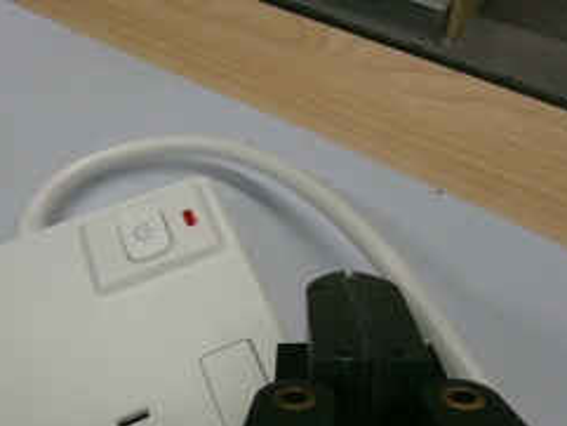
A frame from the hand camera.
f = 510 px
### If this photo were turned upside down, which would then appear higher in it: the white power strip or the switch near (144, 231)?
the white power strip

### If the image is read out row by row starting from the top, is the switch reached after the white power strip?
no

